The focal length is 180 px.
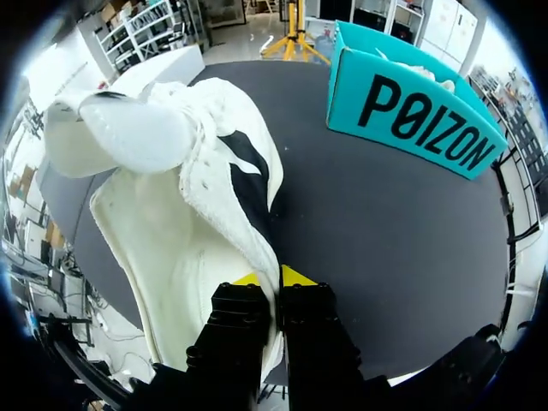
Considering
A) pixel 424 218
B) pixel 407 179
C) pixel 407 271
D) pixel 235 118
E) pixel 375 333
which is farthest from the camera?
pixel 407 179

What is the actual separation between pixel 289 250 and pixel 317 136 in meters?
0.19

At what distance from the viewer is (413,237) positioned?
213mm

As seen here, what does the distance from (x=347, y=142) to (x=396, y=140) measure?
3.75 inches

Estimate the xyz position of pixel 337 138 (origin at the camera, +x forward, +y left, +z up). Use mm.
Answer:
(286, -107, 110)

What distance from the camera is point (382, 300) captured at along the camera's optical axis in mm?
186

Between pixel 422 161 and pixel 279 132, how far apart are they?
0.29m

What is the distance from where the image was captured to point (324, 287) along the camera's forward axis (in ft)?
0.27

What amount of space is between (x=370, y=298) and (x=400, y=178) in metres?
0.20

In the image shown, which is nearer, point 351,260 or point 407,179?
point 351,260

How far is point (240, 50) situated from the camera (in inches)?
82.70

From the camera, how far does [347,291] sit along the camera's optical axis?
19.6 centimetres

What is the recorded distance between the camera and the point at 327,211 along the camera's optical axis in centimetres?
23.8

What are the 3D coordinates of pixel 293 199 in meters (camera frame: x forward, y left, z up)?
(0.248, -0.024, 0.004)

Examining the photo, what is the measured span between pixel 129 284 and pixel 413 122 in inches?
21.03

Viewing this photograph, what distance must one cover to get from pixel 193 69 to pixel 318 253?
575mm

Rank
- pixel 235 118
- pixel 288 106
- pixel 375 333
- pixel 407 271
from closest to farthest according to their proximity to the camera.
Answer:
pixel 235 118
pixel 375 333
pixel 407 271
pixel 288 106

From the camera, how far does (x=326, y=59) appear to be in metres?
1.59

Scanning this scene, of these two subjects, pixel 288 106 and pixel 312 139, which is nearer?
pixel 312 139

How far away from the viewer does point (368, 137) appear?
0.907ft

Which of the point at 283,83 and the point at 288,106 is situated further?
the point at 283,83

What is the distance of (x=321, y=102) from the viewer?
0.33 metres

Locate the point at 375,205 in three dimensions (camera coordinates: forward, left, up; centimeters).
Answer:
(23.7, -14.6, -0.4)
